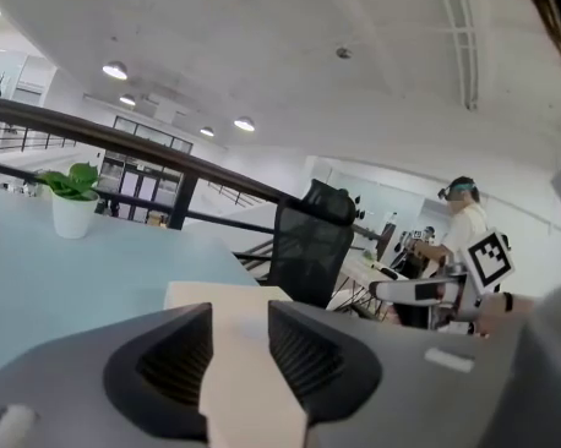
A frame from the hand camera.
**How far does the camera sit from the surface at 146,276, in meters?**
approx. 0.294 m

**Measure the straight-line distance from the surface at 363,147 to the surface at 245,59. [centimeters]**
approx. 274.6 cm

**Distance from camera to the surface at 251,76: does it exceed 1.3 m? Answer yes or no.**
yes

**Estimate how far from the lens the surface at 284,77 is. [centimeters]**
approx. 308.6 cm

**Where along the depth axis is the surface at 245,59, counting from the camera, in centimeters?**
approx. 271.5 cm

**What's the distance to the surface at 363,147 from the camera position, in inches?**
approx. 119.8 in

